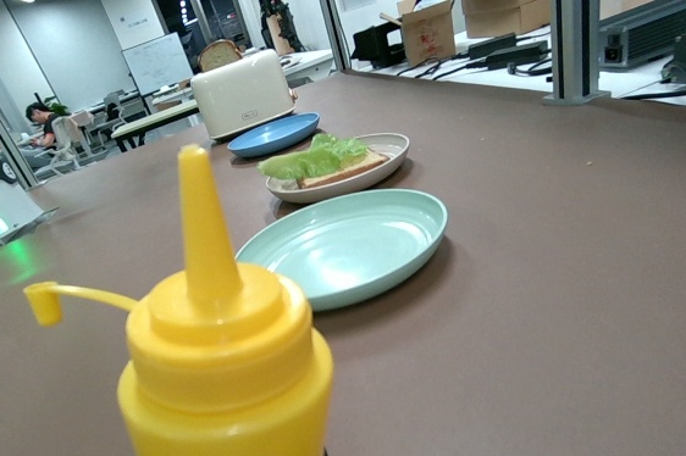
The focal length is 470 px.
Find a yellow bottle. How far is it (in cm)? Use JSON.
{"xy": [228, 372], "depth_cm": 7.9}
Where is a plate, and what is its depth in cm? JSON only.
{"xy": [348, 246], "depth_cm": 44.3}
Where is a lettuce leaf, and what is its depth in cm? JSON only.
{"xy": [328, 153], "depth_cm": 61.4}
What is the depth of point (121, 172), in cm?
127.4
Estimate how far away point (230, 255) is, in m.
0.083
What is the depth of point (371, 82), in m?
1.272
